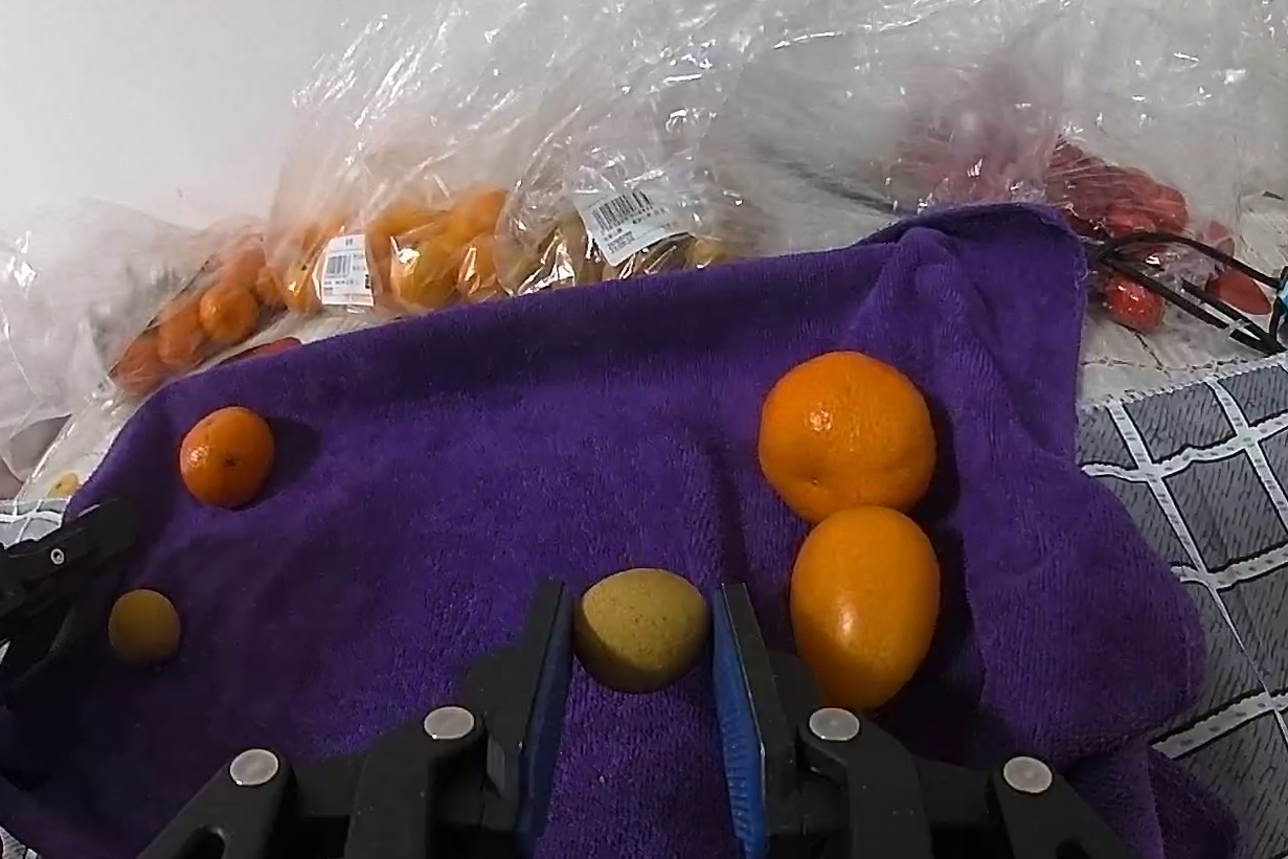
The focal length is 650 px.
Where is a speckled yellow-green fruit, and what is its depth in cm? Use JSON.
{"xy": [640, 628], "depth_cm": 10.8}
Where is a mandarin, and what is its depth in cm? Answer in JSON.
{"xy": [227, 455], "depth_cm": 20.5}
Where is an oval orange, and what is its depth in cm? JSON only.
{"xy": [865, 604], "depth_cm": 11.3}
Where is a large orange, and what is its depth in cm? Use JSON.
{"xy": [846, 434], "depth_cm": 13.3}
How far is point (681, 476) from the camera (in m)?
0.177
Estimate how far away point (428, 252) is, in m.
0.281
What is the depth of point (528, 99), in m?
0.266
